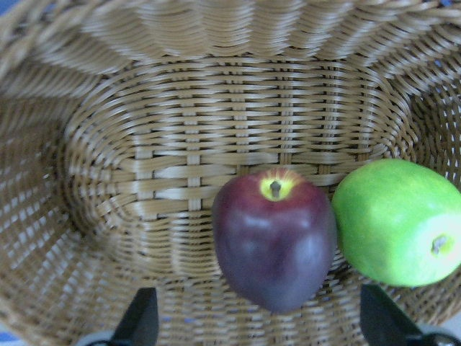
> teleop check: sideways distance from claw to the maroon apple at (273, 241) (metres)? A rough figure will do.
I'd say 0.01 metres to the right.
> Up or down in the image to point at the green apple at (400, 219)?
Shift up, then it points at the green apple at (400, 219).
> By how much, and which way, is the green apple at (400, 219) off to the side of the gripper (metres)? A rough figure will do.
It's 0.09 metres to the right.
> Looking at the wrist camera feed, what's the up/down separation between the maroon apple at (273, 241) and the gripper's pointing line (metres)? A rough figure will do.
Approximately 0.02 metres up.
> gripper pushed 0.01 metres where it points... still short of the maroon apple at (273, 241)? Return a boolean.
true
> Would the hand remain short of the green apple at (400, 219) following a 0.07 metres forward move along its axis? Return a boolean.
false
